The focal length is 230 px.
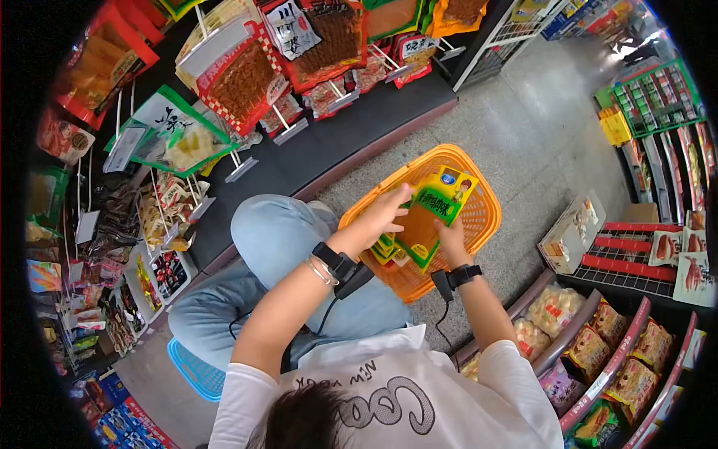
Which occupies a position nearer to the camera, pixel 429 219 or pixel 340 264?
pixel 340 264

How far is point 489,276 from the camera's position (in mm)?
893

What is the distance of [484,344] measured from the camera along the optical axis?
376 mm

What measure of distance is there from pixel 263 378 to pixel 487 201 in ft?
2.23

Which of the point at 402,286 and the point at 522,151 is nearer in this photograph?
the point at 402,286

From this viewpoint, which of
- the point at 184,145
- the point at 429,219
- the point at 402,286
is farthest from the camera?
the point at 402,286

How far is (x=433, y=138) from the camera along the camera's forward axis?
886 mm

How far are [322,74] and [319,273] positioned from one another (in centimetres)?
38.1

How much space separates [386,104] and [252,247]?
2.191 ft

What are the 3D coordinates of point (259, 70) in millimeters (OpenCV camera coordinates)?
(-216, -288, 321)

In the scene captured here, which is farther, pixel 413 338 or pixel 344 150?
pixel 344 150

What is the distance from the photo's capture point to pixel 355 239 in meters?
0.33

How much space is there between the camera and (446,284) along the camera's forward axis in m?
0.45

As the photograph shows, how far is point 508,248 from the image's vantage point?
906 mm

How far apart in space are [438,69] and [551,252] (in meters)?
0.89

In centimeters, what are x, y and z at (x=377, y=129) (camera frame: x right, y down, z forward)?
(0.7, -35.0, 80.1)

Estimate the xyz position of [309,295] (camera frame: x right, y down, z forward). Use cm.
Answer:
(-9.0, 9.6, 29.6)

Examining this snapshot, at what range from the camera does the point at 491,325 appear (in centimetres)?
35.9

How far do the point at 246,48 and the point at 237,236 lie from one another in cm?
33.8

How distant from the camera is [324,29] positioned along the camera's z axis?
0.913 feet

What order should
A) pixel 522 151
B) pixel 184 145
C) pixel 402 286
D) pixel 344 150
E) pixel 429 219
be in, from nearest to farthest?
pixel 184 145, pixel 429 219, pixel 402 286, pixel 344 150, pixel 522 151

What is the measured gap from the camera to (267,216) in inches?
14.60

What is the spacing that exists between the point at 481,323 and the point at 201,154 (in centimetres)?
64.6
